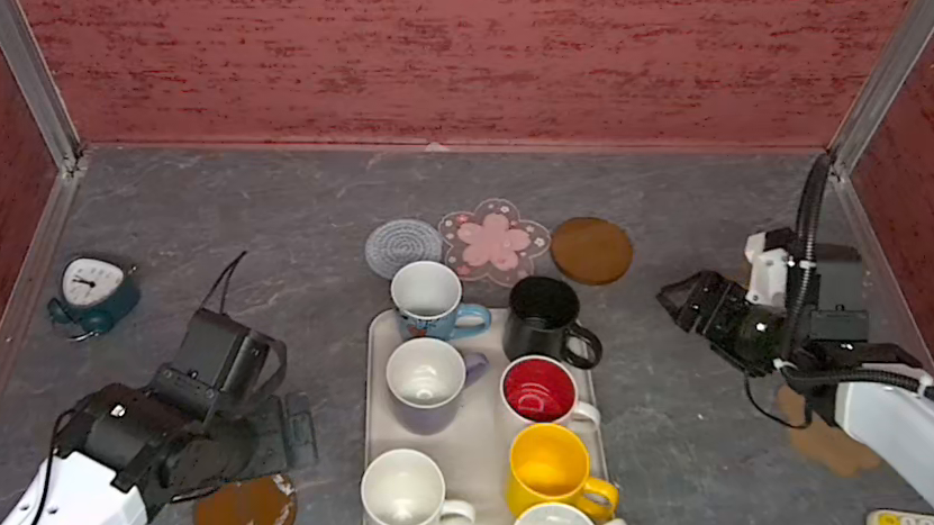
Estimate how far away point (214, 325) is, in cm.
60.6
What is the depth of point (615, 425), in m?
0.961
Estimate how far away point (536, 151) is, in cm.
125.4
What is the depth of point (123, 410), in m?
0.544
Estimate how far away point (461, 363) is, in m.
0.910
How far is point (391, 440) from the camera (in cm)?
95.3
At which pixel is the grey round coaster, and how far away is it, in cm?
(391, 245), 111.9 cm
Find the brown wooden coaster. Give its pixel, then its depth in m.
(592, 251), 1.117 m
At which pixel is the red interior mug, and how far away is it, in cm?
(536, 388), 95.6 cm
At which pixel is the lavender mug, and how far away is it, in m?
(427, 379), 0.973 m
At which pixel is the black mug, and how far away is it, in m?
(541, 308), 0.954 m
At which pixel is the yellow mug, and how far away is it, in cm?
(547, 464), 89.5 cm
